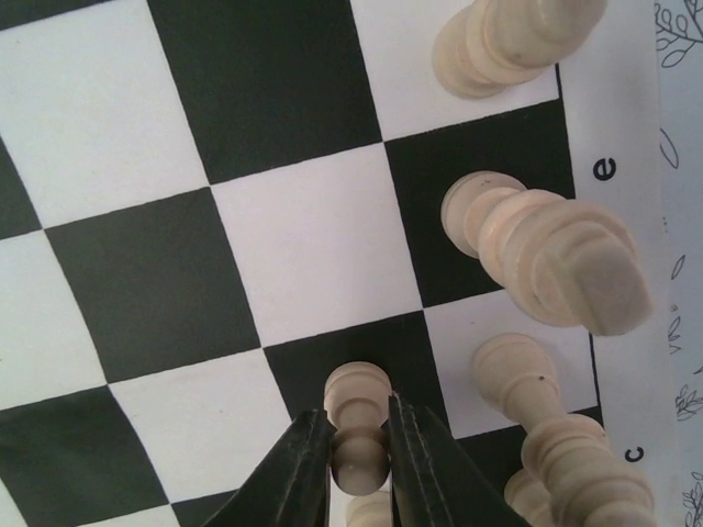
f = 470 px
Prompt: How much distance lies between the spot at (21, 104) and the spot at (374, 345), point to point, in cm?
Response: ~8.8cm

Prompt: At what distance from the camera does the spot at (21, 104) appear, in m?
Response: ~0.094m

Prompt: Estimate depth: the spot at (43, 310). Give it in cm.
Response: ~10.5cm

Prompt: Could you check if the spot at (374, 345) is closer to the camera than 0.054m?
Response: no

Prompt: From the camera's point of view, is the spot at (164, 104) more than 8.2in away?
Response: no

